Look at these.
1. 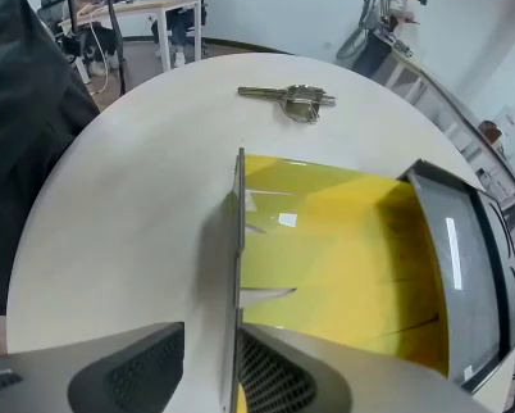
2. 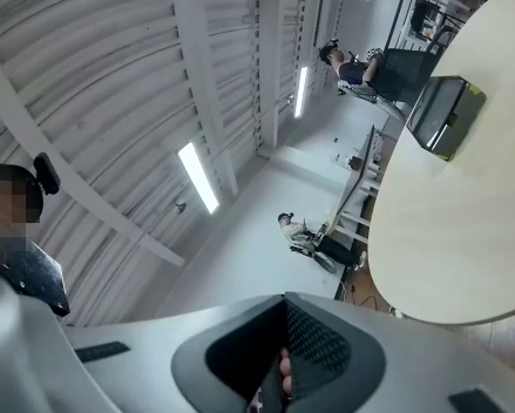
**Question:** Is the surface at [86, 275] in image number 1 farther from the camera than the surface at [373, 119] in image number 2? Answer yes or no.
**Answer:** No.

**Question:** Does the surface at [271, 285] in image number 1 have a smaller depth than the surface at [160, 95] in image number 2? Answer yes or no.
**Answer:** Yes.

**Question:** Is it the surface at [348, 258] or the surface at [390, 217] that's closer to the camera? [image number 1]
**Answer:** The surface at [348, 258].

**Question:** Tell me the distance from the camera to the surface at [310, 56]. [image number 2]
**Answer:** About 330.3 cm.

